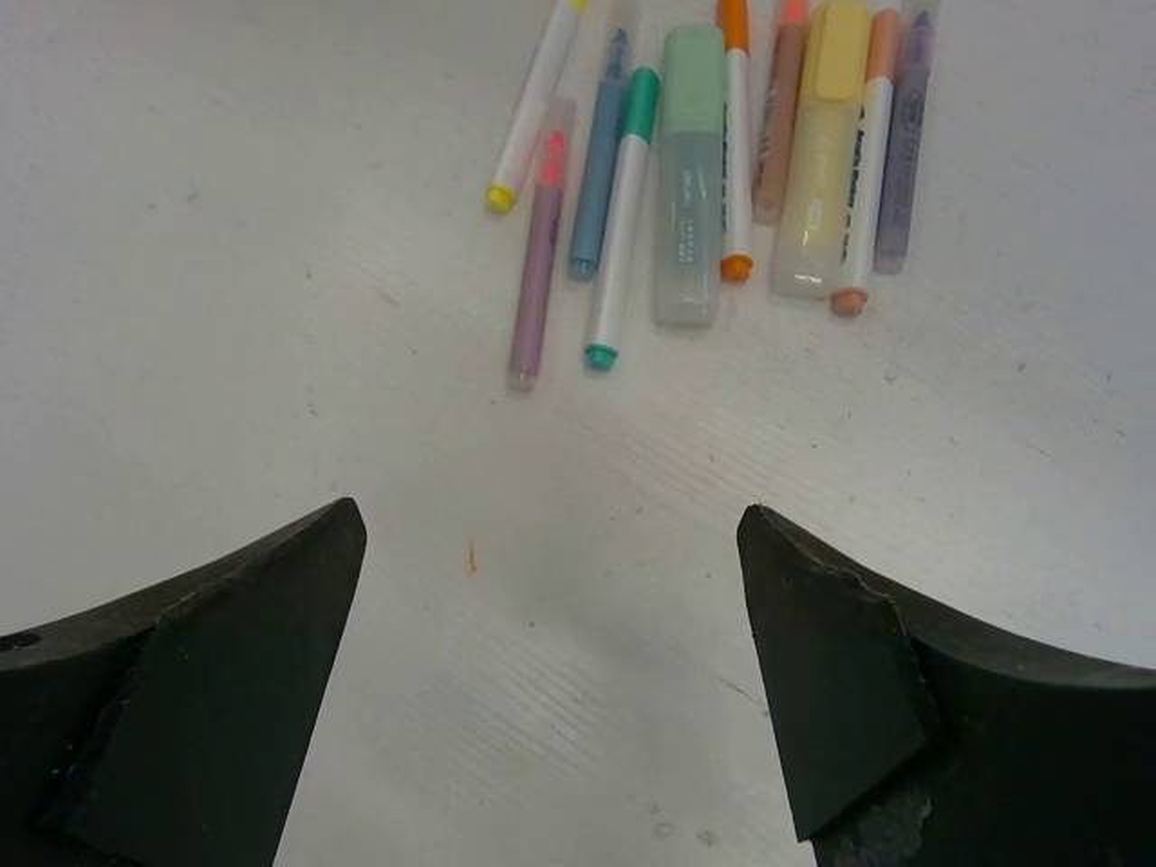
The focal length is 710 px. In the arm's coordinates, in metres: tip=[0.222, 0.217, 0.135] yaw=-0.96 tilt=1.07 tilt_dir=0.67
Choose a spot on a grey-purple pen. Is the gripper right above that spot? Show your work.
Grey-purple pen: pixel (560, 118)
Going straight down, the gripper lands at: (596, 544)
Gap right in the image ≈ -0.014 m
Gap up in the image ≈ 0.171 m
Image right, in the arm's axes = (cos(yaw), sin(yaw)) = (cos(-0.96), sin(-0.96)) = (0.574, -0.819)
Image up, in the arm's axes = (-sin(yaw), cos(yaw)) = (0.819, 0.574)
Move = gap right × image right + gap up × image up = -0.014 × (0.574, -0.819) + 0.171 × (0.819, 0.574) = (0.132, 0.110) m
New position = tip + move = (0.222, 0.217) + (0.132, 0.110) = (0.354, 0.327) m
Distance to move = √(0.132² + 0.110²) = 0.172 m
Lined up (within 0.02 m)? 0.172 ≥ 0.02, so no
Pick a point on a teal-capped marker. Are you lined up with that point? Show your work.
Teal-capped marker: pixel (611, 289)
Going straight down, the gripper lands at: (596, 544)
Gap right in the image ≈ 0.006 m
Gap up in the image ≈ 0.096 m
Image right, in the arm's axes = (cos(yaw), sin(yaw)) = (cos(-0.96), sin(-0.96)) = (0.574, -0.819)
Image up, in the arm's axes = (-sin(yaw), cos(yaw)) = (0.819, 0.574)
Move = gap right × image right + gap up × image up = 0.006 × (0.574, -0.819) + 0.096 × (0.819, 0.574) = (0.082, 0.050) m
New position = tip + move = (0.222, 0.217) + (0.082, 0.050) = (0.304, 0.267) m
Distance to move = √(0.082² + 0.050²) = 0.096 m
Lined up (within 0.02 m)? 0.096 ≥ 0.02, so no
